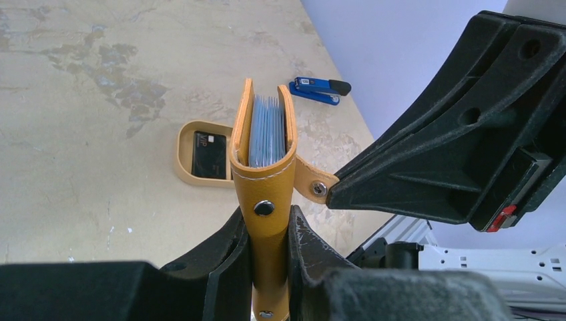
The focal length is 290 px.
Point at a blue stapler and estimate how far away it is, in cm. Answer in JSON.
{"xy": [323, 90], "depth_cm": 67.7}
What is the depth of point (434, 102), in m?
0.146
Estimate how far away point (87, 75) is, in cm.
43.4
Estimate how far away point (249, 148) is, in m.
0.104
